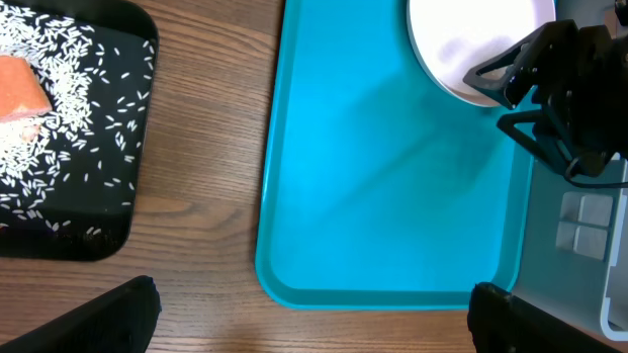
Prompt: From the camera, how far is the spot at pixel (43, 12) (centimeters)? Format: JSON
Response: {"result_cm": 25}

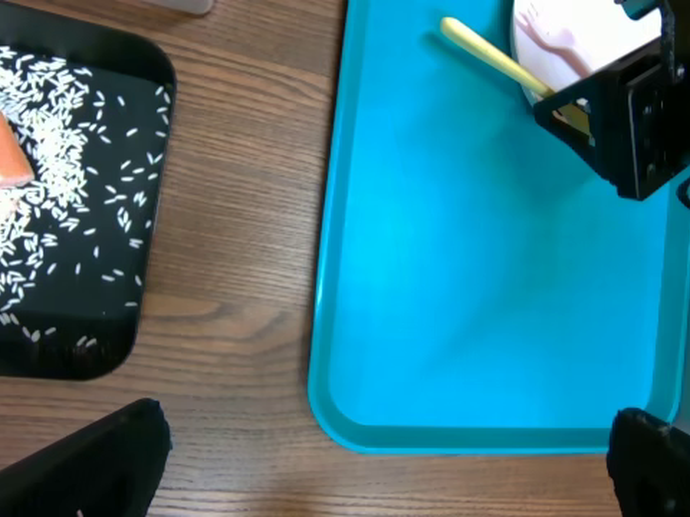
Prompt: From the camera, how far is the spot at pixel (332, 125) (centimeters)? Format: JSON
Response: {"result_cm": 32}

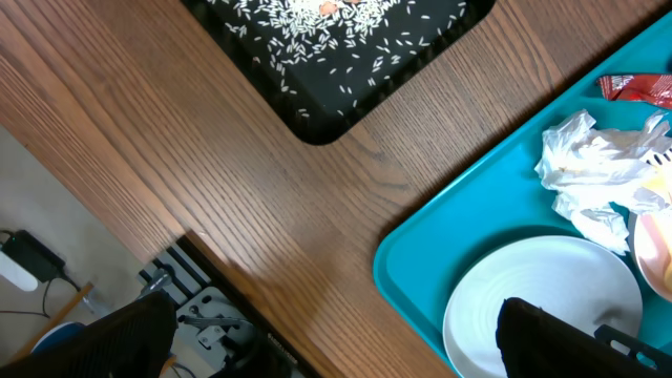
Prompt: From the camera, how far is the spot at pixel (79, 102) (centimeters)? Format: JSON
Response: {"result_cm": 31}

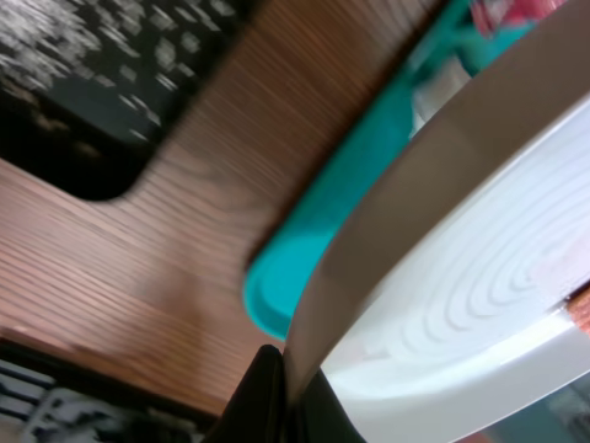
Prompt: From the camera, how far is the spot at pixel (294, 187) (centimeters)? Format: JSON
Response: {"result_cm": 29}

